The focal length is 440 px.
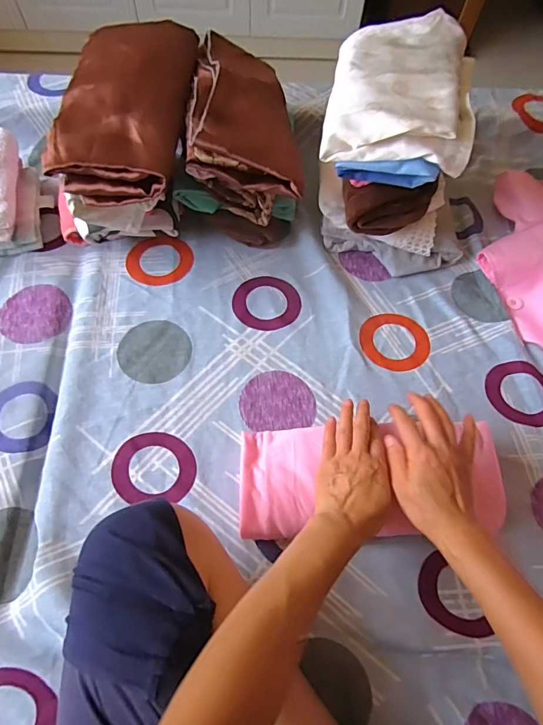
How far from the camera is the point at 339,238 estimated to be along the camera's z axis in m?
0.657

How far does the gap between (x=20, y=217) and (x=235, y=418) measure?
418 mm

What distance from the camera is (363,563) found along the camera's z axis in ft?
1.565

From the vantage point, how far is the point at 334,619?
1.465 ft

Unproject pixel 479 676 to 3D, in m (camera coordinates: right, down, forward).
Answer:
(0.208, 0.313, 0.437)

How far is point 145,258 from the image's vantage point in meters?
0.635

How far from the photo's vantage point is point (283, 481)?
473 millimetres

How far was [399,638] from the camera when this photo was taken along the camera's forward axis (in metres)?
0.446

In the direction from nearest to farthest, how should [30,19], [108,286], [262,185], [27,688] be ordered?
1. [27,688]
2. [262,185]
3. [108,286]
4. [30,19]

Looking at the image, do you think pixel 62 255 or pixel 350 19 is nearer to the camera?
pixel 62 255

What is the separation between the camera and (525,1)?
1598 mm

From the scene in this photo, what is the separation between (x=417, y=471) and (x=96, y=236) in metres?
0.505

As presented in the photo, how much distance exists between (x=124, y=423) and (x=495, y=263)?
544mm

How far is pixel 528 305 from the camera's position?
24.86 inches

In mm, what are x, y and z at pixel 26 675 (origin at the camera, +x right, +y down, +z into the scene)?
(-236, 301, 422)

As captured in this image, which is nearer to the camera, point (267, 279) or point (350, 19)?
point (267, 279)

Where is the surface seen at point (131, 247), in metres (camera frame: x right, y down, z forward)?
(-0.206, -0.170, 0.647)

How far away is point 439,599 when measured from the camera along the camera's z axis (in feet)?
1.536

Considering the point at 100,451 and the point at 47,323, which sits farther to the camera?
the point at 47,323

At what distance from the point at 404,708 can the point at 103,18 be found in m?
1.791

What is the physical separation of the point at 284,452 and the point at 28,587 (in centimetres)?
30.1

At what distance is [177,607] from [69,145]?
19.32 inches

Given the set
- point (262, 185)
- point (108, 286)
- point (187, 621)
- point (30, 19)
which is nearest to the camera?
point (187, 621)
